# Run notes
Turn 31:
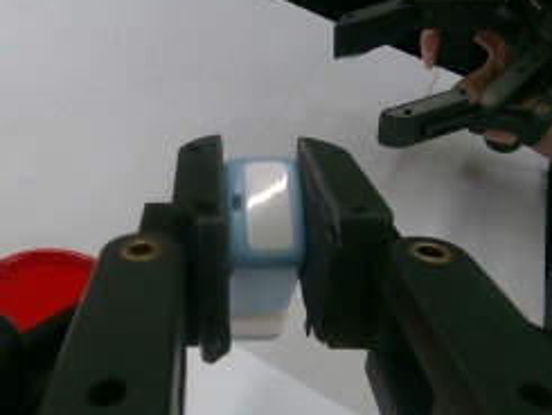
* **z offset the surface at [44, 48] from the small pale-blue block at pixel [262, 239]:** 0.23 m
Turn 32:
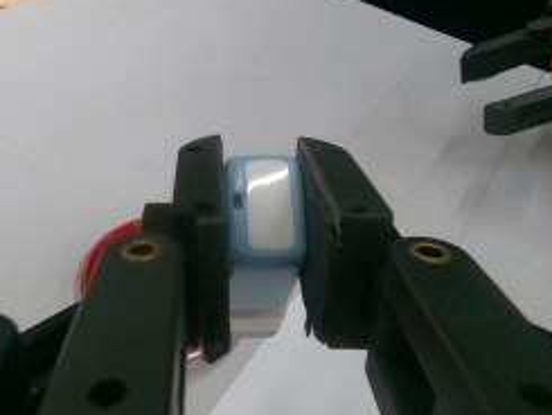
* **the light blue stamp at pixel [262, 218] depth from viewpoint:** 0.10 m
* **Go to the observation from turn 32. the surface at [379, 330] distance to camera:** 0.09 m
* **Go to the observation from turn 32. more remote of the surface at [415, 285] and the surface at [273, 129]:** the surface at [273, 129]
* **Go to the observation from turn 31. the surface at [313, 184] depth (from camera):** 0.10 m
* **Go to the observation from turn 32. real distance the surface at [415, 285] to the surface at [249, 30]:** 0.41 m
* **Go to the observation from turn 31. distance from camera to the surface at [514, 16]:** 0.27 m
